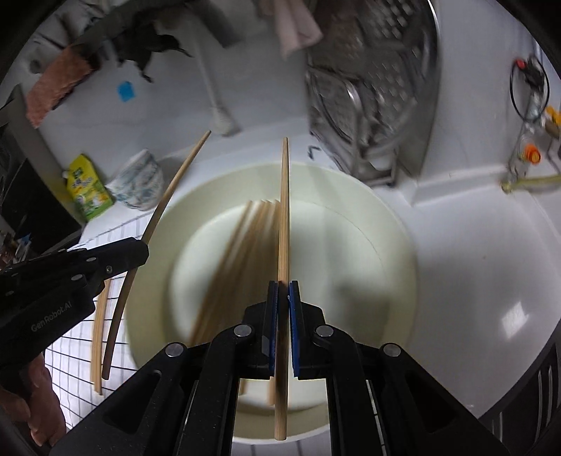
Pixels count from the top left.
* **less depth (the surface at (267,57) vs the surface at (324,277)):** The surface at (324,277)
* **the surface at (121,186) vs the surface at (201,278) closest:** The surface at (201,278)
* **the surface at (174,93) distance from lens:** 0.317 metres
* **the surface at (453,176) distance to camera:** 0.253 metres
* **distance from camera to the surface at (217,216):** 0.292 metres
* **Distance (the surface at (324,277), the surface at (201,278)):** 0.142 metres
